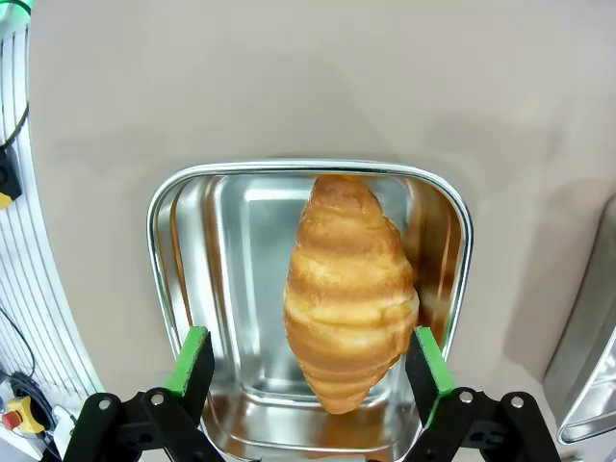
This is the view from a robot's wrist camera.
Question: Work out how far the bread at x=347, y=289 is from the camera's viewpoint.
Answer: It's 5.9 inches away.

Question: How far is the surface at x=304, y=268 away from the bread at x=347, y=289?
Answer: Roughly 0.9 inches.

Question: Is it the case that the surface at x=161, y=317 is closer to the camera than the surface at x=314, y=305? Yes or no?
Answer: no

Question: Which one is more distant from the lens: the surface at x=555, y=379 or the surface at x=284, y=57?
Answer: I think the surface at x=555, y=379.

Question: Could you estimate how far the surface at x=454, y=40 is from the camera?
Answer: Roughly 5.5 inches from the viewpoint.

